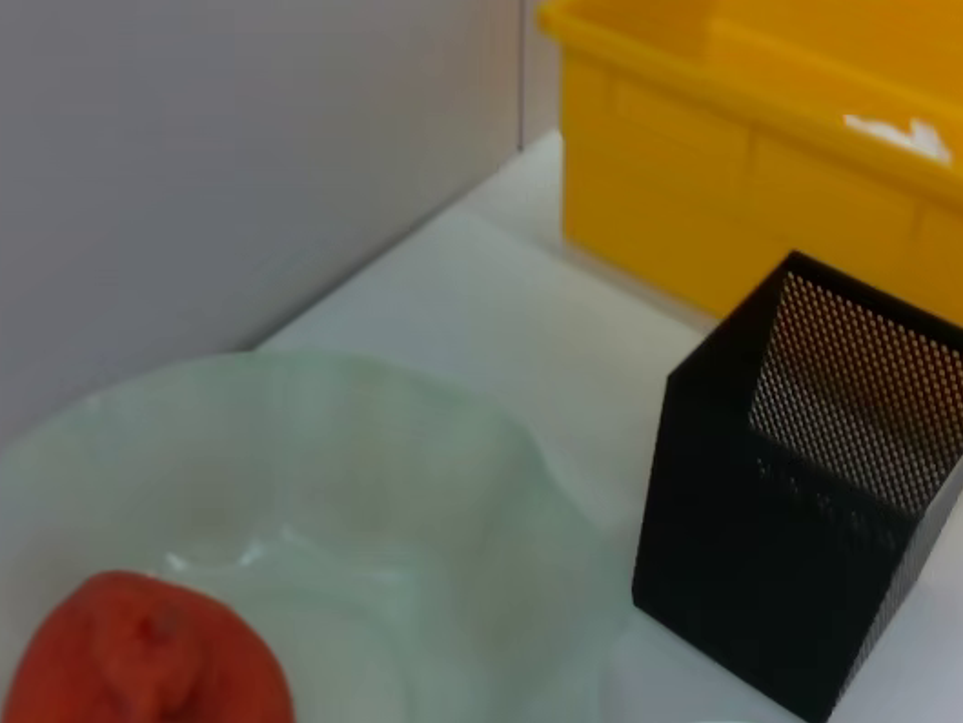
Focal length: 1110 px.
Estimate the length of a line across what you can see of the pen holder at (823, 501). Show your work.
True size ≈ 12.9 cm
Opposite edges: (705, 653), (886, 294)
Apparent size = √((886 - 705)² + (653 - 294)²) = 402 px
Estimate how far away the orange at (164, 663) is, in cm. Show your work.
True size ≈ 7.1 cm
Opposite edges: (20, 663), (277, 663)
Apparent size = 277 - 20 = 257 px
Depth = focal length · true size / apparent size = 1110 · 7.1 / 257 = 30.7 cm
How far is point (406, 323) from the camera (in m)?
0.480
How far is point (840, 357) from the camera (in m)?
0.350
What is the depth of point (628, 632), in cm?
37.2
